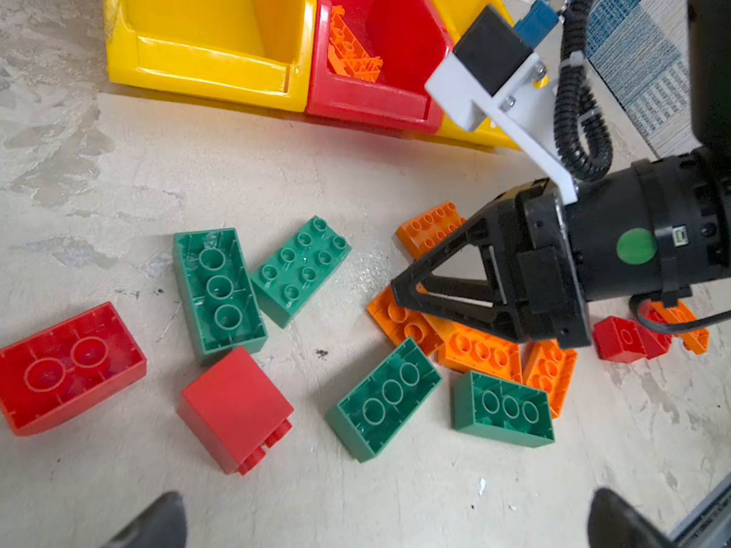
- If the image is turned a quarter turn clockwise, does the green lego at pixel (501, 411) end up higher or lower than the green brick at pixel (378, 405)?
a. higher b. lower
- b
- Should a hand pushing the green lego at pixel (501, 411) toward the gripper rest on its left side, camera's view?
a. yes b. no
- b
